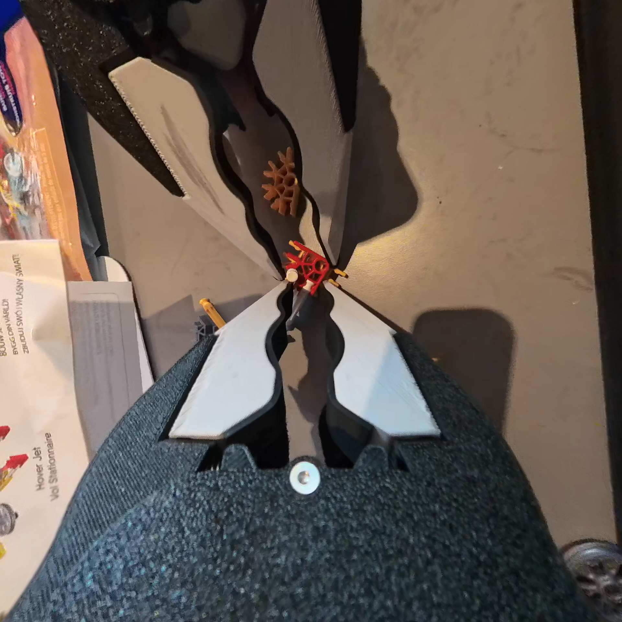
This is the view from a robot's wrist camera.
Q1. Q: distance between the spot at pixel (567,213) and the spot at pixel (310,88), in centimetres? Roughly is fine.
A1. The actual distance between the spot at pixel (567,213) and the spot at pixel (310,88) is close to 13 cm.

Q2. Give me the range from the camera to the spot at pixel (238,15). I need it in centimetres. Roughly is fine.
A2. In camera coordinates, the spot at pixel (238,15) has a depth of 9 cm.

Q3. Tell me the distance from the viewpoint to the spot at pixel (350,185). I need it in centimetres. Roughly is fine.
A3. The range from the camera to the spot at pixel (350,185) is 15 cm.

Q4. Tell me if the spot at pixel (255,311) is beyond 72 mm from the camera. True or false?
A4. True.

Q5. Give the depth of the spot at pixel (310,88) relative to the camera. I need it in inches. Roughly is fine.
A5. Looking through the camera, the spot at pixel (310,88) is about 4 in away.

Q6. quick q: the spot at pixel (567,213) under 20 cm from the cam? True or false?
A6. True.

